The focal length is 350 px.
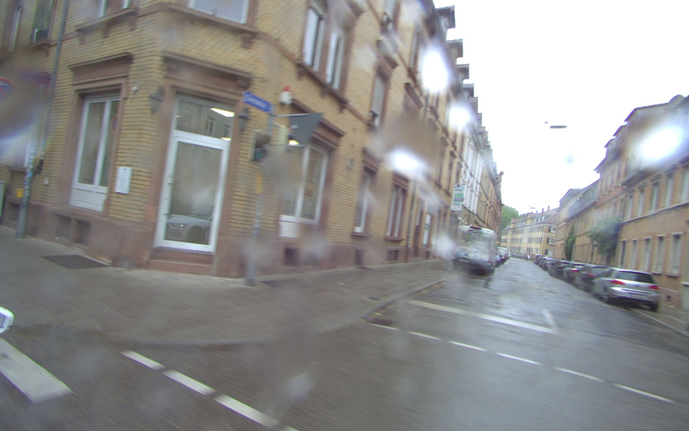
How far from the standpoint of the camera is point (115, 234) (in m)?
6.68

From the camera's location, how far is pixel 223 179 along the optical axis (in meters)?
7.47

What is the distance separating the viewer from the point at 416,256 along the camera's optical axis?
66.1 feet

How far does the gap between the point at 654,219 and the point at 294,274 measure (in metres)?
23.0

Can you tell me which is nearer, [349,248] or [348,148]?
[348,148]

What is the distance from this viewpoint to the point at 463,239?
1925 centimetres

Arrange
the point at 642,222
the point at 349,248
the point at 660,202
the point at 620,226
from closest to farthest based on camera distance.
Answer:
the point at 349,248, the point at 660,202, the point at 642,222, the point at 620,226

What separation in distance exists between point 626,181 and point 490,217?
35.8 m

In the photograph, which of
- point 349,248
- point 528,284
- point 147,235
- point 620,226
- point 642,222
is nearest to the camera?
point 147,235

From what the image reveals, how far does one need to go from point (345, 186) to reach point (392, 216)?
5.38 metres

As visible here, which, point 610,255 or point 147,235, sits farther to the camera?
point 610,255

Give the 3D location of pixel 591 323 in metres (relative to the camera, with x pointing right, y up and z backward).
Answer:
(6.10, -2.34, -8.80)

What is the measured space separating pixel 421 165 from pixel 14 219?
52.8ft

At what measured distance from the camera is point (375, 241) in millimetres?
14024

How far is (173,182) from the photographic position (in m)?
7.16

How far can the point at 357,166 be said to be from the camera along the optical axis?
1170cm

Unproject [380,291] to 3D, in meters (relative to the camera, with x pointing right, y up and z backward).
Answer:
(0.88, -1.62, -9.06)

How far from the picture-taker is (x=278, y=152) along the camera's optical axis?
7.18 meters

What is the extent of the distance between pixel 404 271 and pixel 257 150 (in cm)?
906

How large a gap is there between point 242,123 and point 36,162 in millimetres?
6133

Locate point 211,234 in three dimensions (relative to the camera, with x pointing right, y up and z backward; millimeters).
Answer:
(-2778, -188, -7326)

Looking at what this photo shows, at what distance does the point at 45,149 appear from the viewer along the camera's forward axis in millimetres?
8829

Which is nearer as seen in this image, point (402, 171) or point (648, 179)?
point (402, 171)
